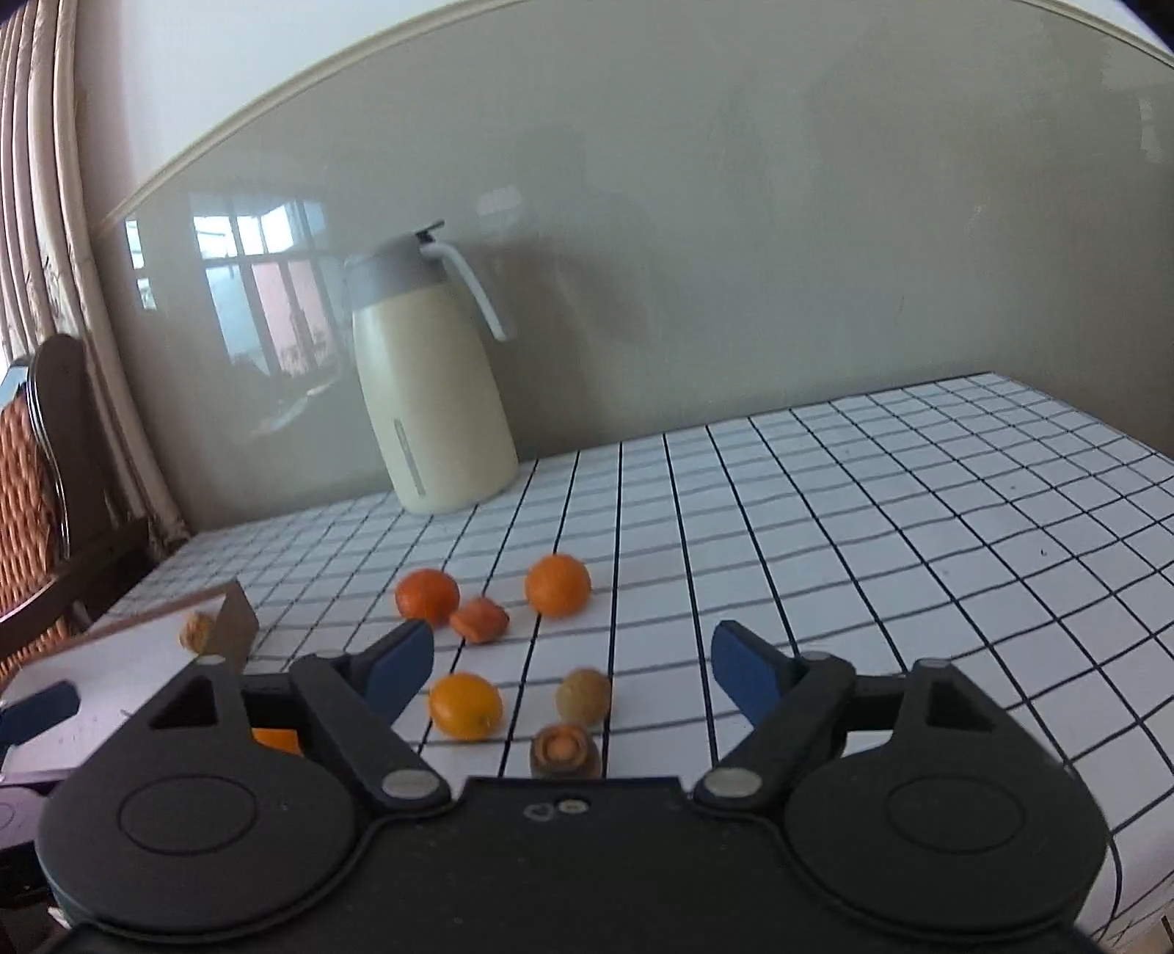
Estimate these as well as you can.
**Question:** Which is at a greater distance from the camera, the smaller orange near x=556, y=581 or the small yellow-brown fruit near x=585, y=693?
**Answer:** The smaller orange

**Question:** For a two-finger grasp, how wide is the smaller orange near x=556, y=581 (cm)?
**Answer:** 3.9 cm

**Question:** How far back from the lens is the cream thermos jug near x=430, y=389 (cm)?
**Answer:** 48.2 cm

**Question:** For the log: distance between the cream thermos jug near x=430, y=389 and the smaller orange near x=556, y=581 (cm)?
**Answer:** 25.4 cm

